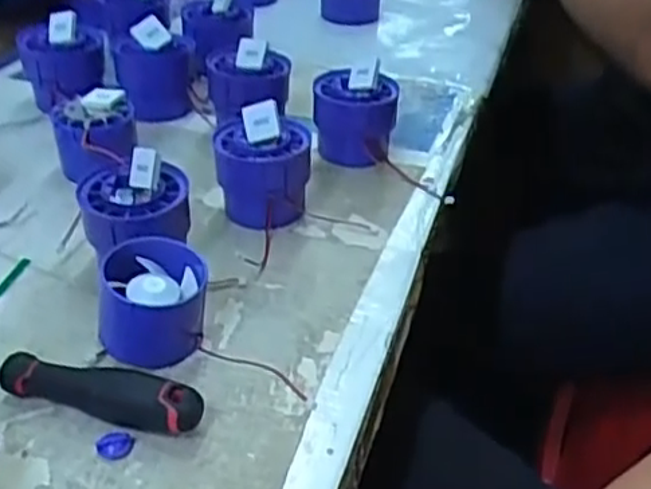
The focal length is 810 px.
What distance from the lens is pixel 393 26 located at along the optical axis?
74.3cm

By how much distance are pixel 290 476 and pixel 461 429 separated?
0.641 feet

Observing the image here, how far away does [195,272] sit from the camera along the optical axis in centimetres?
40.2

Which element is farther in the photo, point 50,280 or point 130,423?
point 50,280

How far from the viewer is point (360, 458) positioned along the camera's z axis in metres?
0.362

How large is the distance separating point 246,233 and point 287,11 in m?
0.339

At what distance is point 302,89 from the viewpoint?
0.591 m

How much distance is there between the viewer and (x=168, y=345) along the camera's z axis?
0.390 meters

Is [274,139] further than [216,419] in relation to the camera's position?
Yes

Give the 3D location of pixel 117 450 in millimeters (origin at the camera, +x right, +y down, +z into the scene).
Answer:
(-87, 86, 345)

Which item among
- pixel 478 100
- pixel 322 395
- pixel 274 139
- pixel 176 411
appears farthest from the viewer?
pixel 478 100

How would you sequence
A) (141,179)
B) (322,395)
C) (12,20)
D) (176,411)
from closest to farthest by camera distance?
(176,411)
(322,395)
(141,179)
(12,20)

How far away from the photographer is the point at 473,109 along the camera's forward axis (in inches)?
24.86

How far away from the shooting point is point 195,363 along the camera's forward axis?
0.387 metres

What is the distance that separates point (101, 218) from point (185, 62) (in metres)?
0.201

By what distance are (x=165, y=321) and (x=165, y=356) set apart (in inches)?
0.66

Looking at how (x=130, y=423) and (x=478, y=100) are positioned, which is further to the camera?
(x=478, y=100)

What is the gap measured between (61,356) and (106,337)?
22 mm

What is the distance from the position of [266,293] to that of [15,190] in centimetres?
18.4

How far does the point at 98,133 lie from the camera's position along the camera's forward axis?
1.612ft

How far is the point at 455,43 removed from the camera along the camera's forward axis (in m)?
0.687

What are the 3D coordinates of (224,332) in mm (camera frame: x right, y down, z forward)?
(-50, 44, 411)

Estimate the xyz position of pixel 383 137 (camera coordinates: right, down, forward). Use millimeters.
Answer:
(38, -70, 534)
